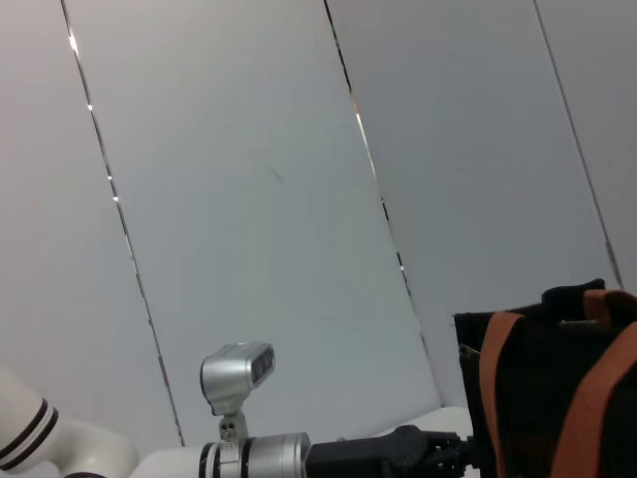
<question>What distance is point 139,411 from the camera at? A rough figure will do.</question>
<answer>~34 in</answer>
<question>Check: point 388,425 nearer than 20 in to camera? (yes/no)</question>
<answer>No</answer>
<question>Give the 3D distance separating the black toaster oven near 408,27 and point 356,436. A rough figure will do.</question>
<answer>No black toaster oven in view, so I can't say.</answer>
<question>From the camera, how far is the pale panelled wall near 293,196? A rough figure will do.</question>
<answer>~38 in</answer>
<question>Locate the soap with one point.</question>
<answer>I don't see the soap anywhere in the frame.</answer>
